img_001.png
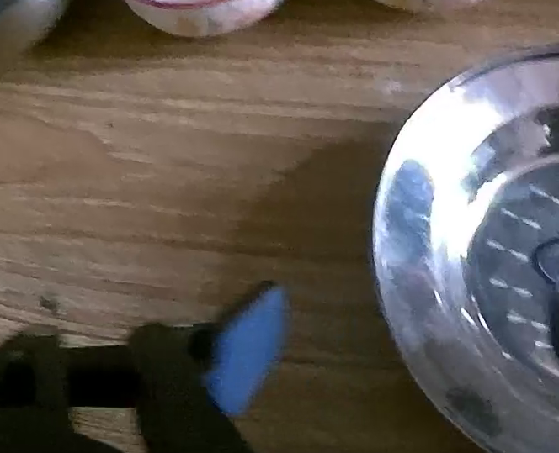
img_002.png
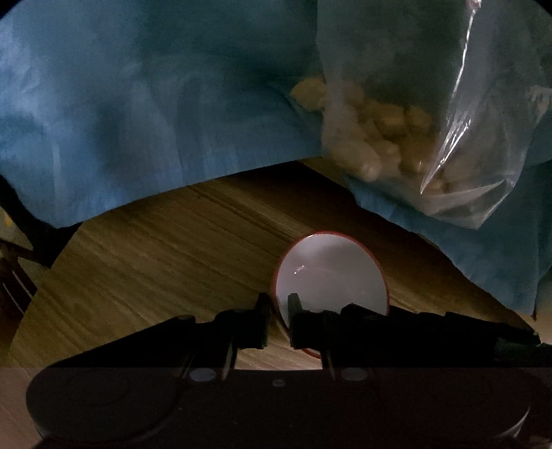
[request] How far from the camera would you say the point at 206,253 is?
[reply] Around 18.0 cm
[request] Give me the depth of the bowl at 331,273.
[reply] Around 18.2 cm
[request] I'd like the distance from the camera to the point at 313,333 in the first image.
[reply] Around 20.5 cm
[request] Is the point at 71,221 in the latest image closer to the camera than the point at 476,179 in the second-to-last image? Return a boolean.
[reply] True
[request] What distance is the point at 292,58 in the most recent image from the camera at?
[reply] Around 13.2 cm
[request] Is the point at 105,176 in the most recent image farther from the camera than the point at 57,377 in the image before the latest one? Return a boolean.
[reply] True
